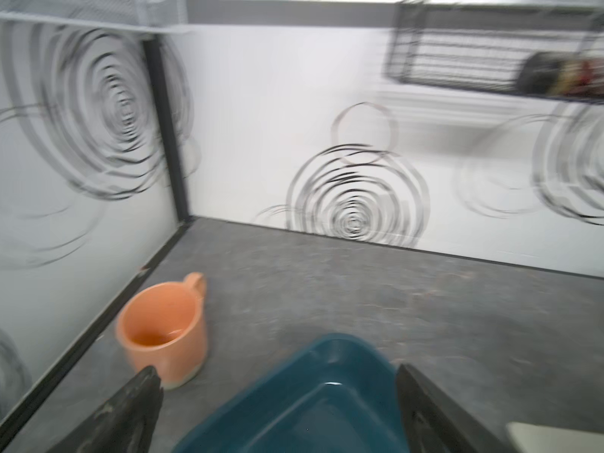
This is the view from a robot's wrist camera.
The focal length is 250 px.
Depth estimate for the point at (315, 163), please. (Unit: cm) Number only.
57.4

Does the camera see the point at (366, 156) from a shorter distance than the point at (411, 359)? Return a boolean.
False

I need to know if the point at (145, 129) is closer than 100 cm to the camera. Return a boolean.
True

